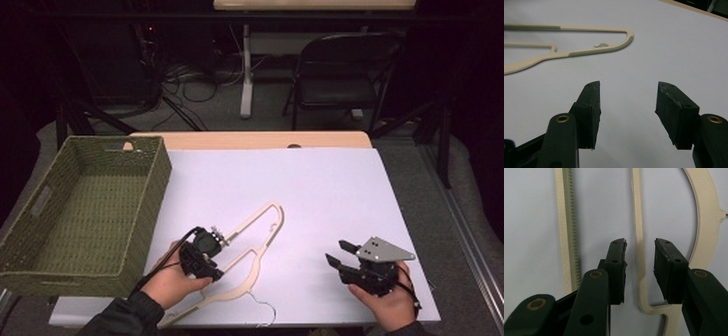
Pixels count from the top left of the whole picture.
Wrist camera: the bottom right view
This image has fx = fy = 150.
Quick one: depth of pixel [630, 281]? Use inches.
Approximately 5.0 in.
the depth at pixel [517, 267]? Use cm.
Approximately 12.6 cm.
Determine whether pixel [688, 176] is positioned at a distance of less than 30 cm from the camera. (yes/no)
Yes.
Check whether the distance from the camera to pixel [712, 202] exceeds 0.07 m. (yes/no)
Yes.
